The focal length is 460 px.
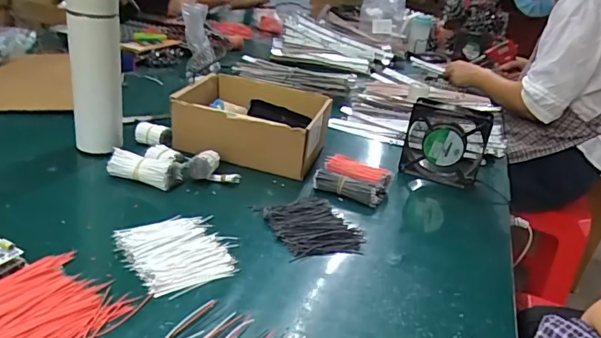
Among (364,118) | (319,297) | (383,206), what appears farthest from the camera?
(364,118)

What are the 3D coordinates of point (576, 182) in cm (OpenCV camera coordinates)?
(70.4, 3.5, 118.3)

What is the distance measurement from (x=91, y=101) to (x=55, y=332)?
38.9 centimetres

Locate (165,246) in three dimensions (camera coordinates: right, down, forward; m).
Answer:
(-0.146, 0.084, 0.499)

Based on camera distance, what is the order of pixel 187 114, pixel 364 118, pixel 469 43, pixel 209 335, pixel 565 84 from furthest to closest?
1. pixel 469 43
2. pixel 565 84
3. pixel 364 118
4. pixel 187 114
5. pixel 209 335

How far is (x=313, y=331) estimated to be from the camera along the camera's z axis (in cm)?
41.6

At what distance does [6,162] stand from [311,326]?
0.503 m

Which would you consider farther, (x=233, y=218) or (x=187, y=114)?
(x=187, y=114)

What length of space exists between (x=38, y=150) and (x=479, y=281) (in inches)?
25.22

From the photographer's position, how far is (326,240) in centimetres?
54.7

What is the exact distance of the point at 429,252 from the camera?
0.558 m

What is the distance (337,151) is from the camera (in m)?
0.872

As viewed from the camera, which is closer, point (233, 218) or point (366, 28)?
point (233, 218)

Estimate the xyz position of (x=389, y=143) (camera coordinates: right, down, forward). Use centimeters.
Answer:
(16.6, -4.7, 86.9)

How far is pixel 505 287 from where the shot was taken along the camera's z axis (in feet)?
1.682

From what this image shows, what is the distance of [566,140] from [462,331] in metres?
0.861

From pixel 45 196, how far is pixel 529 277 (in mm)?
1265

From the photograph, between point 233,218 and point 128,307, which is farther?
point 233,218

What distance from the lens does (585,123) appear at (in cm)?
108.7

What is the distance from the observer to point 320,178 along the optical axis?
66.5 cm

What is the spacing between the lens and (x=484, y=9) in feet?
5.481

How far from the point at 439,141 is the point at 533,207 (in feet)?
2.128

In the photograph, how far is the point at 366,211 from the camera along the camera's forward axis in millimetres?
635
